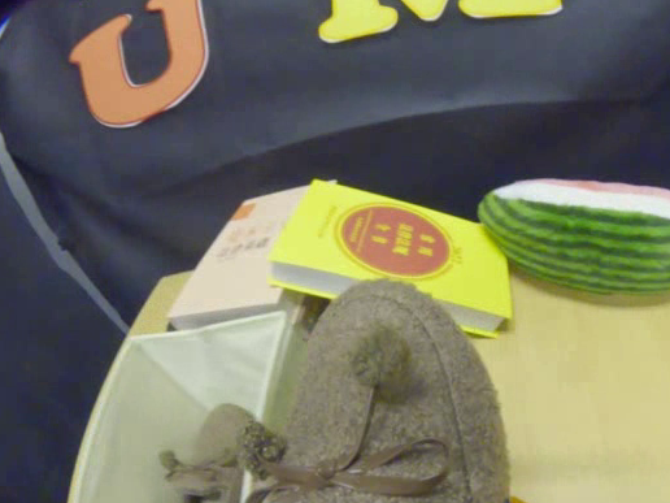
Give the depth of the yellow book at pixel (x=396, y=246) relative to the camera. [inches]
18.6 in
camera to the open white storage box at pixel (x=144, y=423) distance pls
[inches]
14.4 in
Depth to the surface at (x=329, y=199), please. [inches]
20.6 in
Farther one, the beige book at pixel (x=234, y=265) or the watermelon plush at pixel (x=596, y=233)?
the beige book
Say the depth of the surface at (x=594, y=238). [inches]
14.4 in
